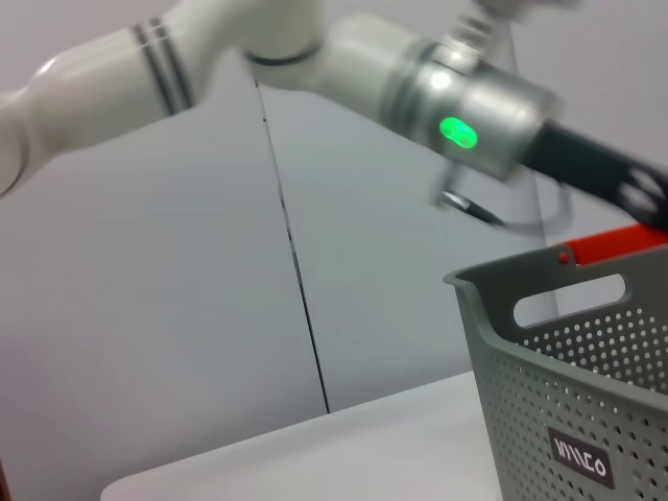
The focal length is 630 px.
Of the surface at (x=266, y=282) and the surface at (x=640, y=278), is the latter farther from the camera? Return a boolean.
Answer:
False
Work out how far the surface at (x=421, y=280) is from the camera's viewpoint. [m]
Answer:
0.906
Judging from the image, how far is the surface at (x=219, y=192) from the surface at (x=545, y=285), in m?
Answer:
0.456
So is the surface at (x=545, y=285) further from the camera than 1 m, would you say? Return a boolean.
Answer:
False
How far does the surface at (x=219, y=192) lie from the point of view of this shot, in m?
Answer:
0.839
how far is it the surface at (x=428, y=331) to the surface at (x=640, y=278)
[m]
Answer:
0.385
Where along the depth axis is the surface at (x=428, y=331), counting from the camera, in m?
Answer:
0.915
